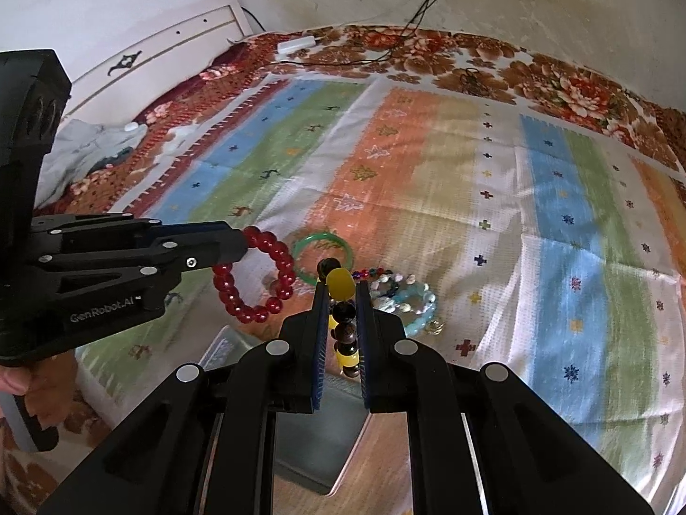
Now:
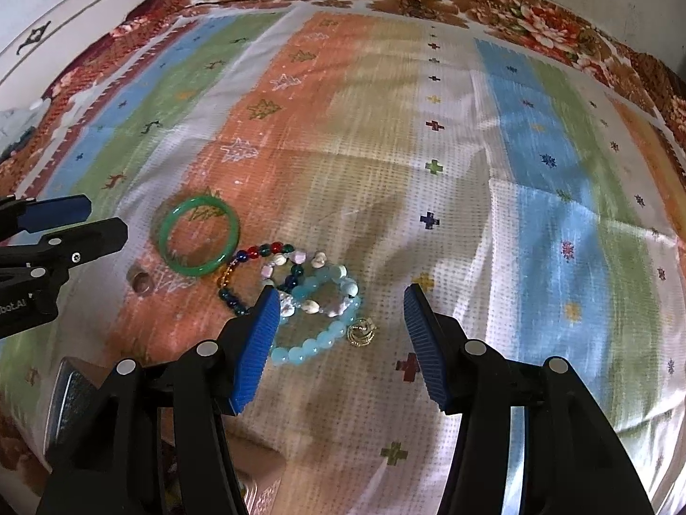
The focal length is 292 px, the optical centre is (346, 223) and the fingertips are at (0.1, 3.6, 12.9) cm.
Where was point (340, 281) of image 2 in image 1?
[423, 293]
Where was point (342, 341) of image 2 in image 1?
[422, 331]
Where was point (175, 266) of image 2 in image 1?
[304, 278]
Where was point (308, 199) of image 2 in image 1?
[401, 242]
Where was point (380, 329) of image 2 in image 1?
[447, 324]
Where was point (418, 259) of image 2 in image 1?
[472, 283]
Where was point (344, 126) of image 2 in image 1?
[424, 192]
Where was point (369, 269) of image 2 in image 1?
[441, 288]
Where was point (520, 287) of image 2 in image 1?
[539, 307]
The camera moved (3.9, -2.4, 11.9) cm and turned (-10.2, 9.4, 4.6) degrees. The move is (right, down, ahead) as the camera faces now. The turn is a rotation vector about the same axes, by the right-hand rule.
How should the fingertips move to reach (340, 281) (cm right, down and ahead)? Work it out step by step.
In image 1: (423, 293)
Lens distortion: too large to triangulate
Depth: about 20.3 cm
Right of the camera = (x - centre x) * depth / focal length = (340 - 346) * 20.3 / 292 = -0.4 cm
Down from the camera = (y - centre y) * depth / focal length = (281 - 223) * 20.3 / 292 = 4.0 cm
Offset = (right, down, depth) - fingertips = (-0.4, 4.0, 20.3) - (0.1, 3.6, 12.9) = (-0.5, 0.4, 7.4) cm
Between the fingers? no
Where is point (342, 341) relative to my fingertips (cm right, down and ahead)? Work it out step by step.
In image 1: (422, 331)
Lens distortion: small
With the camera's turn undone = (422, 331) rotated by (10.2, -9.4, -4.6) degrees = (376, 269)
Parallax in y = 269 - 341 = -72 px
Pixels from centre = 269 - 223 = 46 px
Depth = (focal length * move down - pixels from centre * move ahead) / parallax = (292 * (-2.4) - 46 * 11.9) / (-72) = (-700.8 - 547.4) / (-72) = -1248.2 / (-72) = 17.3 cm
Right of the camera: about -0.3 cm
Down from the camera: about 7.5 cm
Offset = (right, down, depth) - fingertips = (-0.3, 7.5, 17.3) - (0.1, 3.6, 12.9) = (-0.4, 3.9, 4.4) cm
Between the fingers? no
